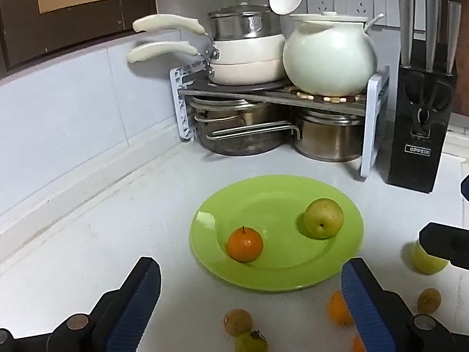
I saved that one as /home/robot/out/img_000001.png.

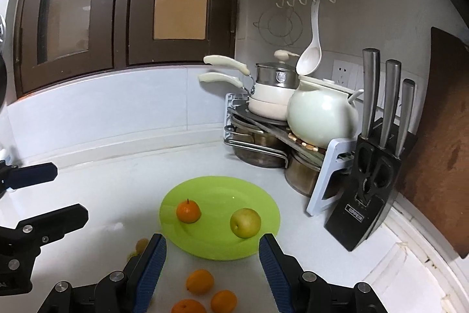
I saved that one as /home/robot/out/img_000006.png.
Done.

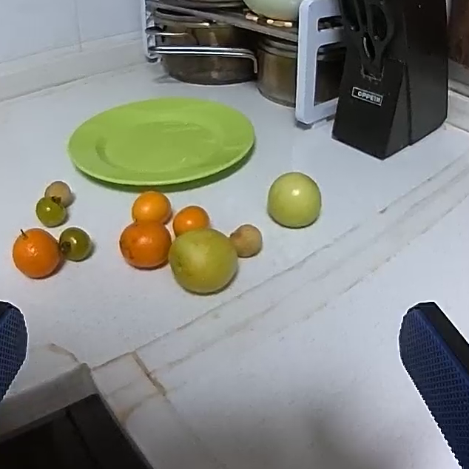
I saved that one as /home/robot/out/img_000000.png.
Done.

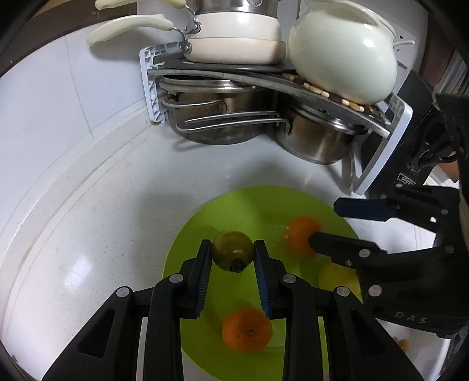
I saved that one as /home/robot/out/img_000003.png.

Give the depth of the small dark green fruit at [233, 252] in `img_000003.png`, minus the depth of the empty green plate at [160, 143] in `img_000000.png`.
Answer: -451 millimeters.
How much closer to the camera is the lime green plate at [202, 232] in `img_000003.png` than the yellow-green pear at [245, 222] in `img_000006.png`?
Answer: 124 millimeters.
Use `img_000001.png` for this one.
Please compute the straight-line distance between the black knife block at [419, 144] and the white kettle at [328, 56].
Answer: ~194 millimeters.
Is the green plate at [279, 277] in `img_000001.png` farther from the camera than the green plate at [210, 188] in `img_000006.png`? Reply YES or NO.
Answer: NO.
